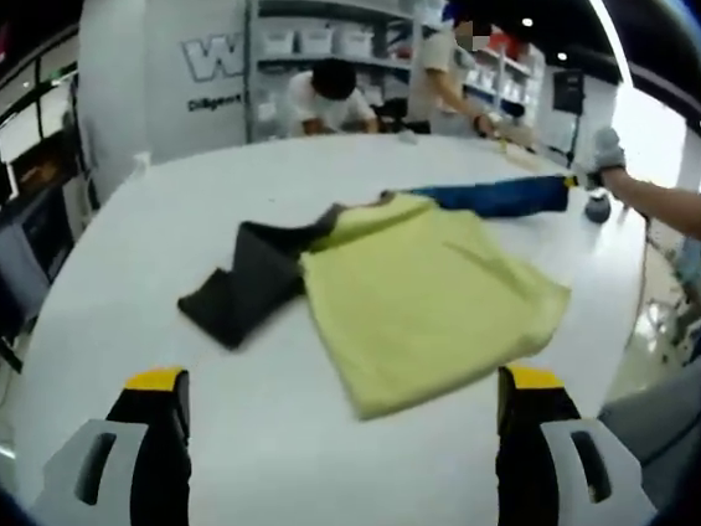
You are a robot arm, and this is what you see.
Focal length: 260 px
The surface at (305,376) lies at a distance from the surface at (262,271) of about 13 centimeters.
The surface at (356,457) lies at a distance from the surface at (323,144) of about 96 centimeters.
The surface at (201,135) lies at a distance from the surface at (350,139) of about 192 centimeters.
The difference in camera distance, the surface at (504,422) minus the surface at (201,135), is -198 centimeters.
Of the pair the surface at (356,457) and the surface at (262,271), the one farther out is the surface at (262,271).
